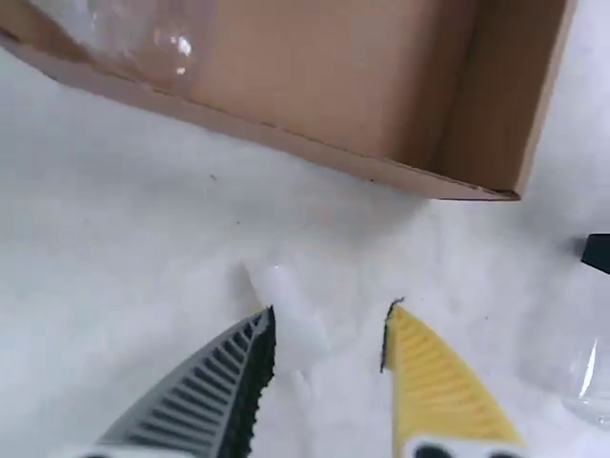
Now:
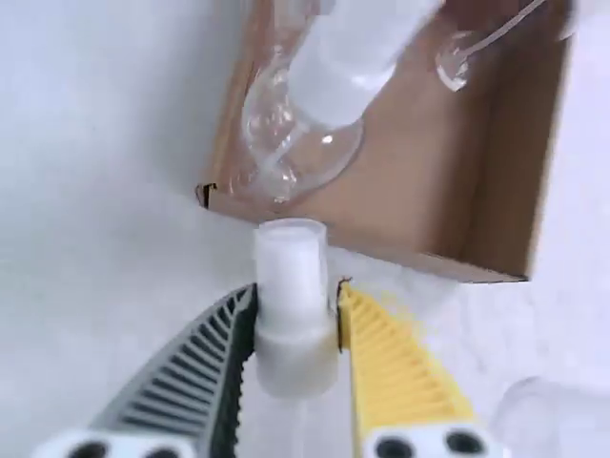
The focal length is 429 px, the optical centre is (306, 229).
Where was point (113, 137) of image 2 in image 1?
out of view
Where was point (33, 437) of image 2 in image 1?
out of view
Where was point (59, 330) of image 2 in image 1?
out of view
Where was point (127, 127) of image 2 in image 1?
out of view
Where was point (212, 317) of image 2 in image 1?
on the gripper
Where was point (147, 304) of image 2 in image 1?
out of view
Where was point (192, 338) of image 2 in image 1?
on the gripper
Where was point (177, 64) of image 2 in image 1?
out of view
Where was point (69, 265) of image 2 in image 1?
out of view
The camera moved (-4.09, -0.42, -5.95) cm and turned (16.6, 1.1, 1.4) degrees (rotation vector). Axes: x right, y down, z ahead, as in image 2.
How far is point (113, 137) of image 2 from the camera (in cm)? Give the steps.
In image 1: out of view, so can't triangulate
Estimated depth ~ 22.6 cm
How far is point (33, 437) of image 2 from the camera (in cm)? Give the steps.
In image 1: out of view, so can't triangulate
Estimated depth ~ 19.1 cm
